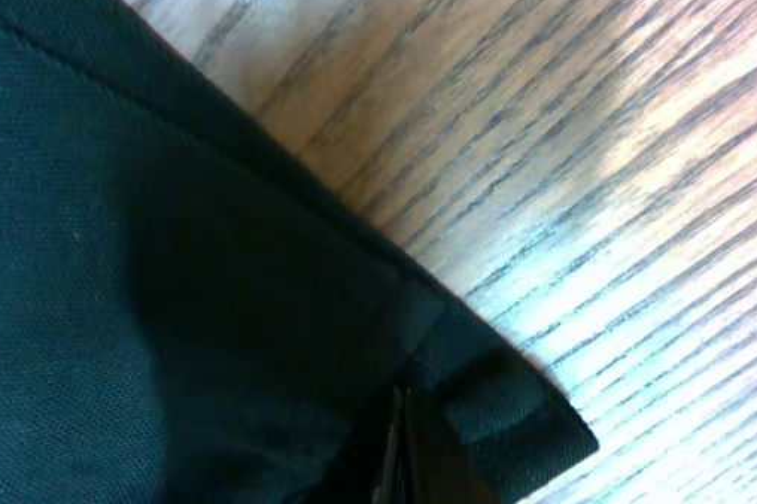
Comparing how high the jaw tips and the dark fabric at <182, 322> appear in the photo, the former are lower.
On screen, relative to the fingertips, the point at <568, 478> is lower.
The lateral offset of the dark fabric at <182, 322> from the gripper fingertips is 4 cm to the left.
